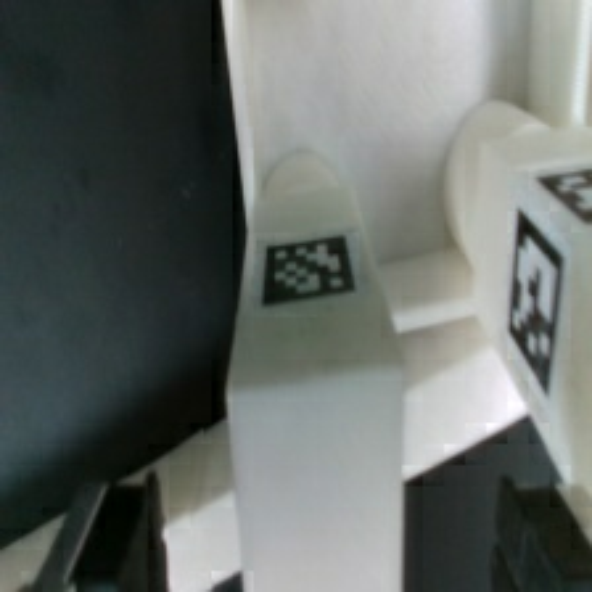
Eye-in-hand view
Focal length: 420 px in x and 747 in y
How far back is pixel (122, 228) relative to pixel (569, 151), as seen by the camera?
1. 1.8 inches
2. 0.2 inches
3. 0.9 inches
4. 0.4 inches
1.
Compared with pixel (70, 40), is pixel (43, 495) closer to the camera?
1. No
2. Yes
1.
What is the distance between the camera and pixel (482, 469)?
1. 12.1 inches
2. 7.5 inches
2.
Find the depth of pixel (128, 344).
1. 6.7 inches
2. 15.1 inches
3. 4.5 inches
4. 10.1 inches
1.
